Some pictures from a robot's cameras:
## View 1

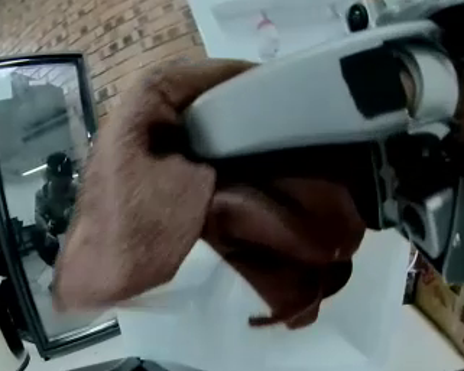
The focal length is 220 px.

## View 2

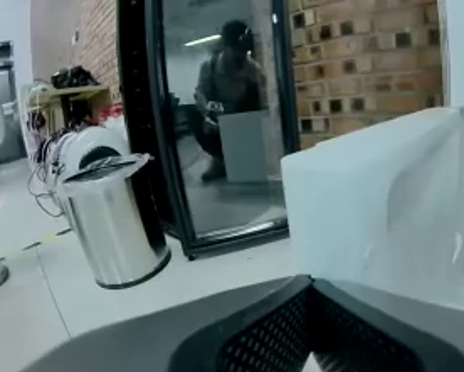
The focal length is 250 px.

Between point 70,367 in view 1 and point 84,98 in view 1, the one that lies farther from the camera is point 84,98 in view 1.
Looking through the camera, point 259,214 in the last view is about 79.2 cm away.
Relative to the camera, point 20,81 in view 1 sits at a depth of 49.9 cm.
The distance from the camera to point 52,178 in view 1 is 53.1 cm.
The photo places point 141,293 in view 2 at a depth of 67.6 cm.
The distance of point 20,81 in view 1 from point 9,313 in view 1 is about 79.0 cm.
